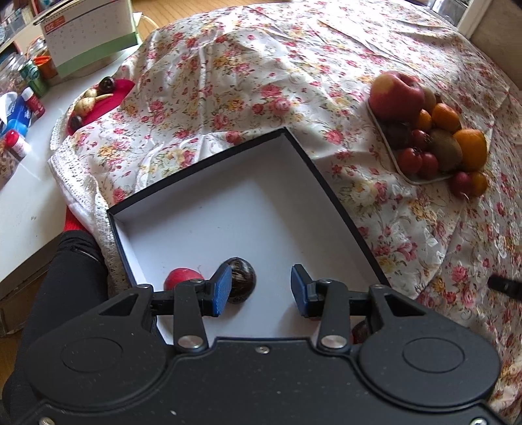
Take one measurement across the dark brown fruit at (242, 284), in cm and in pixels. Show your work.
Actual span ~ 4.3 cm
Edges: (242, 258), (242, 302)
Apparent span = 302 - 258 = 44 px
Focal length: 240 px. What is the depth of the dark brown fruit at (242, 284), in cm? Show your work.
Depth = focal length * actual span / apparent span = 240 * 4.3 / 44 = 23.5 cm
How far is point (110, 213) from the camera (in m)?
0.211
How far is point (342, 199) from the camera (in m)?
0.260
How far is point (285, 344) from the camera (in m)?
0.060
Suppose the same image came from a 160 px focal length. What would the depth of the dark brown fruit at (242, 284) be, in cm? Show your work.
Depth = focal length * actual span / apparent span = 160 * 4.3 / 44 = 15.6 cm
